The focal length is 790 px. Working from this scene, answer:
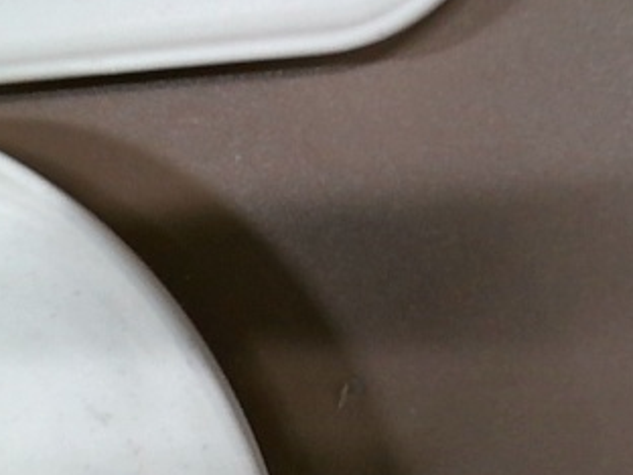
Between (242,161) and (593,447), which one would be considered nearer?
(593,447)

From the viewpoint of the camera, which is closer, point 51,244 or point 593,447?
point 593,447

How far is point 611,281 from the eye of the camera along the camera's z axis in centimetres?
13.9

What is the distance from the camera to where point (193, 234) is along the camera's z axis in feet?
0.559

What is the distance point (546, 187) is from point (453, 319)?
0.099 feet

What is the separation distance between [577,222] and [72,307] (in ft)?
0.342

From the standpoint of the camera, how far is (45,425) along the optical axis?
179 mm

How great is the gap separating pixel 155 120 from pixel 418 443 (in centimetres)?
8.7

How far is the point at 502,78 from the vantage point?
143 mm

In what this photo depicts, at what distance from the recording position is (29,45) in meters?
0.174

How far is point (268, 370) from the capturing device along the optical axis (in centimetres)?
16.7

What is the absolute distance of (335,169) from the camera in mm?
157

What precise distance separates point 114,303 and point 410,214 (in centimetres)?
6.4

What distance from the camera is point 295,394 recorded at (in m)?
0.165

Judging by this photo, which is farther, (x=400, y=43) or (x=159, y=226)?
(x=159, y=226)

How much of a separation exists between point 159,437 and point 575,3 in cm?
11.8

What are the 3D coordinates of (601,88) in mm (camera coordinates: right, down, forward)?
(49, -25, 137)

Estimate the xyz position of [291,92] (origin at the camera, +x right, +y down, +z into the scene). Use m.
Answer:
(-0.005, -0.028, 0.158)

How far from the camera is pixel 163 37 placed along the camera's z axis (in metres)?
0.161

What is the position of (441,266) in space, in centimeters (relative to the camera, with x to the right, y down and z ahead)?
(2.4, 0.6, 15.0)

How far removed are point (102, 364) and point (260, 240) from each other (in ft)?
0.144
